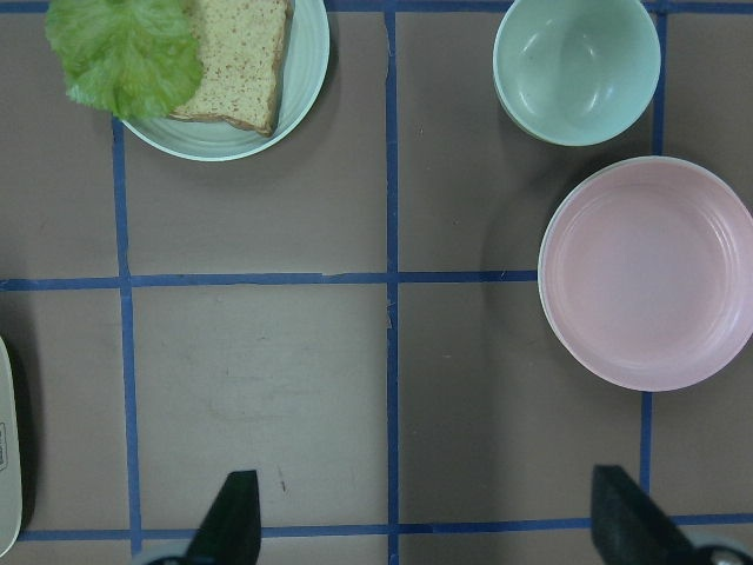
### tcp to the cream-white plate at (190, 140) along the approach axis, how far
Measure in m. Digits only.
0.333

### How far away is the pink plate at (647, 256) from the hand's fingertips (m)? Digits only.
0.422

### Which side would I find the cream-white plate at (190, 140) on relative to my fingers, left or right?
left

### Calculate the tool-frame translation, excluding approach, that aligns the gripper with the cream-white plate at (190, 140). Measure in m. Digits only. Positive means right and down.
[-0.181, -0.146]

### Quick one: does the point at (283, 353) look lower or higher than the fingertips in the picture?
higher

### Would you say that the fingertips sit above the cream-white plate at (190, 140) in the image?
no

